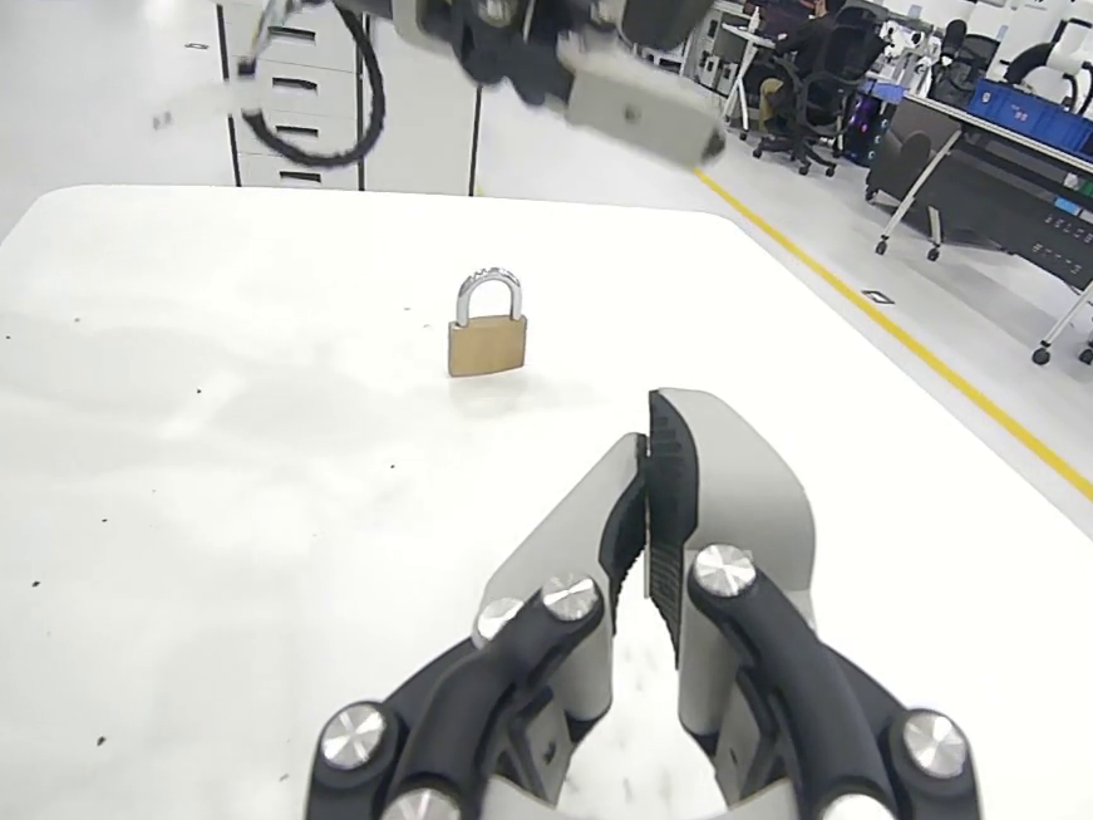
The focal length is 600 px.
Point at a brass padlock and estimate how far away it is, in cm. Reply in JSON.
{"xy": [482, 347], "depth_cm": 34.4}
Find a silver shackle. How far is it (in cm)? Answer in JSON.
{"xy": [516, 286], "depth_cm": 33.9}
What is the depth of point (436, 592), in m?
0.231
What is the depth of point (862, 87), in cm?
409.6
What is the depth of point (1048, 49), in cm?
305.0
